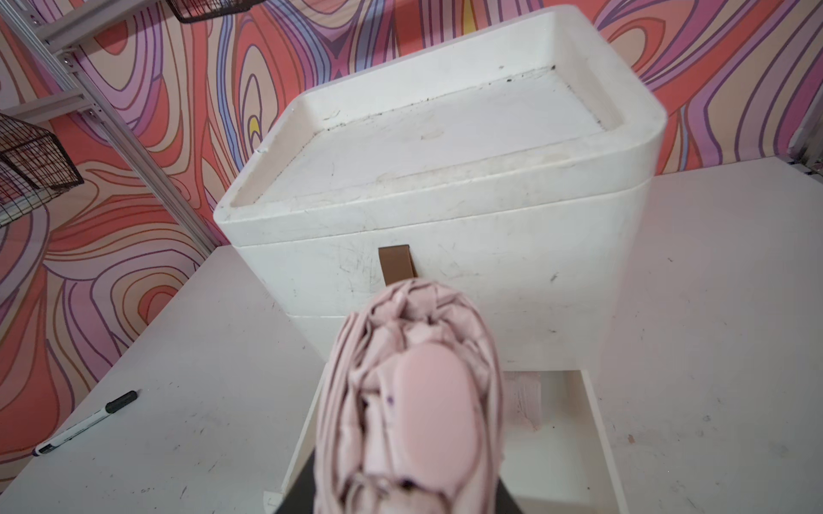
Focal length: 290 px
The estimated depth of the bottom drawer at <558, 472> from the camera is 25.0 centimetres.
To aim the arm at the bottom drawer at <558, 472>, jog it 13.9 centimetres to the right and 18.1 centimetres down.
